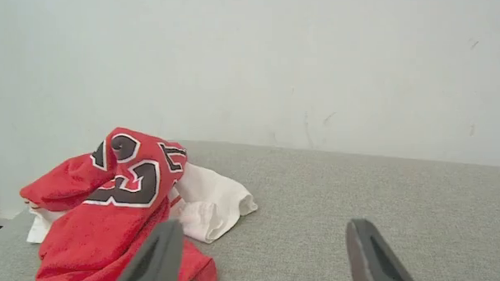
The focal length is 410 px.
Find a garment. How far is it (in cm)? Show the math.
Pixel: (110, 185)
Opposite edges: (36, 276), (149, 135)
Apparent size = √((149 - 36)² + (276 - 135)²) = 181 px
Real size ≈ 13.7 cm
Distance = focal length × real size / apparent size = 410 × 13.7 / 181 = 31.0 cm
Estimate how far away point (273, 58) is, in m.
0.647
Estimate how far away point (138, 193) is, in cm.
31.9
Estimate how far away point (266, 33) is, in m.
0.629
